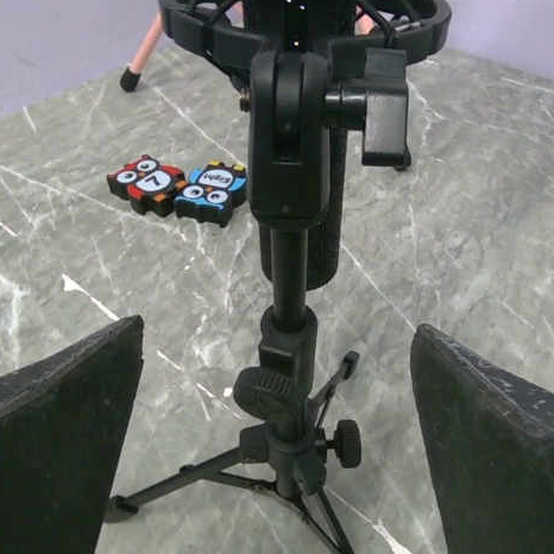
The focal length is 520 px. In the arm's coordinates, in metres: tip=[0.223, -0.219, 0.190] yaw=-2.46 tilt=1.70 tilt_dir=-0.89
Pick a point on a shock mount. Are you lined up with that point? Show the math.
Shock mount: pixel (318, 77)
Going straight down, the gripper lands at: (277, 382)
Gap right in the picture ≈ 0.010 m
Gap up in the picture ≈ 0.015 m
Picture right, in the arm's axes = (cos(yaw), sin(yaw)) = (cos(-2.46), sin(-2.46)) = (-0.777, -0.630)
Picture up, in the arm's axes = (-sin(yaw), cos(yaw)) = (0.630, -0.777)
Move = gap right * picture right + gap up * picture up = 0.010 * (-0.777, -0.630) + 0.015 * (0.630, -0.777) = (0.002, -0.018) m
Target = tip + move = (0.223, -0.219) + (0.002, -0.018) = (0.225, -0.237) m
Length of the move = sqrt(0.002^2 + (-0.018)^2) = 0.018 m
Lined up (within 0.02 m)? 0.018 < 0.02, so yes
